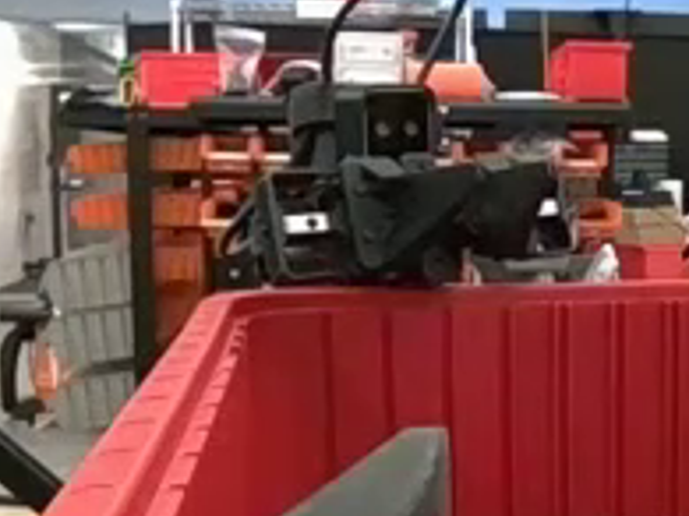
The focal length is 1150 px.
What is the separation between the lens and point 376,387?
586mm

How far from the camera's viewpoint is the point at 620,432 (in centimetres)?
58.5

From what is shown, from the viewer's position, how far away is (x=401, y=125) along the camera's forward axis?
624 millimetres

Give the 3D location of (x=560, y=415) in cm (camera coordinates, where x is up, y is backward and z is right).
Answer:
(-8.2, -58.5, 11.4)

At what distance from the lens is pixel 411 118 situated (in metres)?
0.63

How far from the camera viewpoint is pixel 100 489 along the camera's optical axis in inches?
10.31

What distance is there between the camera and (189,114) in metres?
2.44

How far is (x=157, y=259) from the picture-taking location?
2591 millimetres

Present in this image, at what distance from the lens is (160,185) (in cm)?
256.2

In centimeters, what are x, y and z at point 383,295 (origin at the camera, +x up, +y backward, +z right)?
(-1.9, -58.4, 2.2)

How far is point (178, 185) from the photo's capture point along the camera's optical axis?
2.54 meters

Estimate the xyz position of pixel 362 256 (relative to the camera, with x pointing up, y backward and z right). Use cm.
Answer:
(0.1, -57.5, 1.1)
